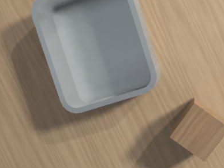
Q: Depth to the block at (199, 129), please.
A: 25.0 centimeters
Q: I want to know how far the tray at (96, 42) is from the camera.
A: 30.4 centimeters
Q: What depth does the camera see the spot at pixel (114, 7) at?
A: 29.5 centimeters
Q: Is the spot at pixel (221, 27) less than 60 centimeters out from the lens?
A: yep
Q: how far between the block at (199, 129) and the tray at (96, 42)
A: 13.3 centimeters
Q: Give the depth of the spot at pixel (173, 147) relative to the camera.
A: 29.6 centimeters
